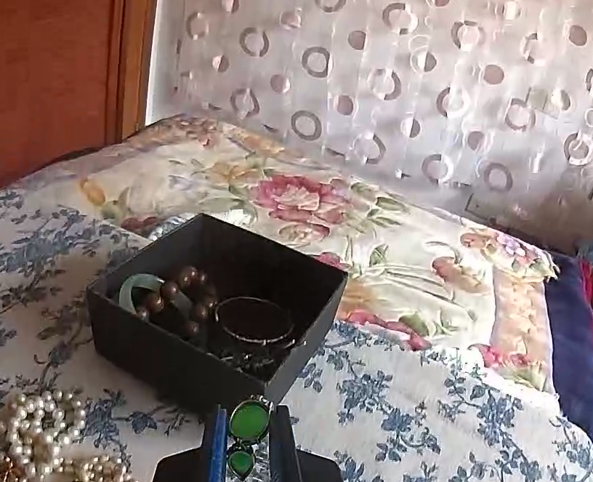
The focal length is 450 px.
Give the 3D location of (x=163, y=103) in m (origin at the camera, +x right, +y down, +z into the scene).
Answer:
(-0.714, -0.781, 2.336)

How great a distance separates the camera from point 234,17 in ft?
6.639

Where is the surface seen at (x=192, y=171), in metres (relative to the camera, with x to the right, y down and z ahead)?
(-0.290, -0.201, 1.247)

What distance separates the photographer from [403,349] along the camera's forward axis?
1.136ft

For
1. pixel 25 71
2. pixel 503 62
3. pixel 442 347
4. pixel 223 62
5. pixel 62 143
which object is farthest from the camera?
pixel 223 62

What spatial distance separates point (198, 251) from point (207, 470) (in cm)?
27.9

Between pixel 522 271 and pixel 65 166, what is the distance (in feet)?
4.119

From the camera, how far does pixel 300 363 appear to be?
0.921 feet

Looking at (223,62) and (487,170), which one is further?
(223,62)

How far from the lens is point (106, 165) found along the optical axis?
1.063m

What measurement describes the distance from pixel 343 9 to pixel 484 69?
26.55 inches

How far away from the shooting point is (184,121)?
4.781ft

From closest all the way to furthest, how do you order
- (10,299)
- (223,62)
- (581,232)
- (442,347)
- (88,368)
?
(88,368), (10,299), (442,347), (581,232), (223,62)

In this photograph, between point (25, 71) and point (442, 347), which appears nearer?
point (442, 347)

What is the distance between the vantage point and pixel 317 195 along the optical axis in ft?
4.196

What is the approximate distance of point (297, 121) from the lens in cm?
216.7

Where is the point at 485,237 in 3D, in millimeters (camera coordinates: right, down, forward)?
(573, -26, 1280)

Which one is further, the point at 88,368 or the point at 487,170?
the point at 487,170

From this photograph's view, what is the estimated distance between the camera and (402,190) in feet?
7.021

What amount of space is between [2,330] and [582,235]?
2.265m

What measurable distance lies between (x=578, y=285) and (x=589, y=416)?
21.23 inches

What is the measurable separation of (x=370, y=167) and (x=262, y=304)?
189.2cm

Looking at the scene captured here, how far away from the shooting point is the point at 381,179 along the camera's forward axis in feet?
7.056
